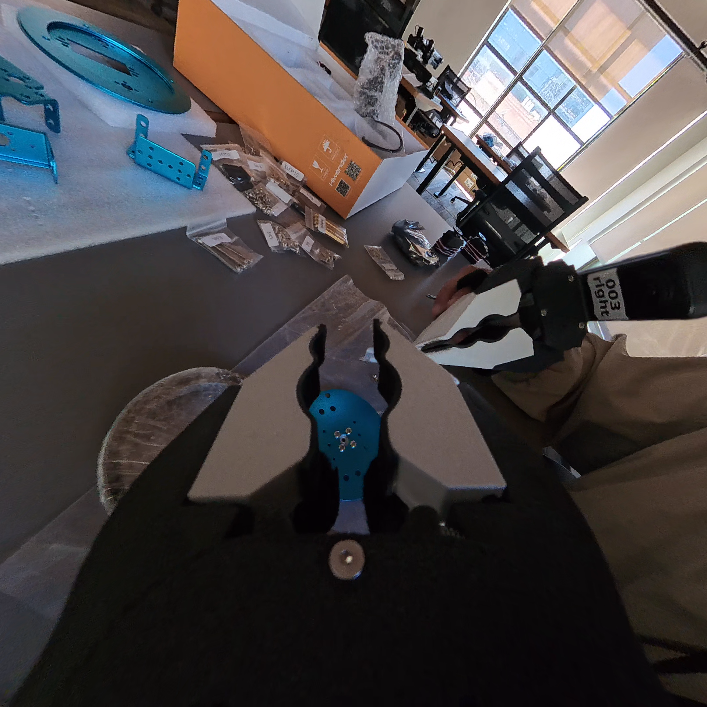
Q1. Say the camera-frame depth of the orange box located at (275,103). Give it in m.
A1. About 0.356m from the camera.

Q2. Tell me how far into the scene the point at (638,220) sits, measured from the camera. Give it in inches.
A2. Somewhere near 151.3in.

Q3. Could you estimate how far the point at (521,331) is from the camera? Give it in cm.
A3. I'd estimate 23.2cm.

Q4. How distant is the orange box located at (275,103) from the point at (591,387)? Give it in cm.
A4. Roughly 53.3cm.

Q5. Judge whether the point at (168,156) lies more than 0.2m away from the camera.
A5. yes

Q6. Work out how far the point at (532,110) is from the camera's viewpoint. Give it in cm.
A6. Roughly 477.7cm from the viewpoint.

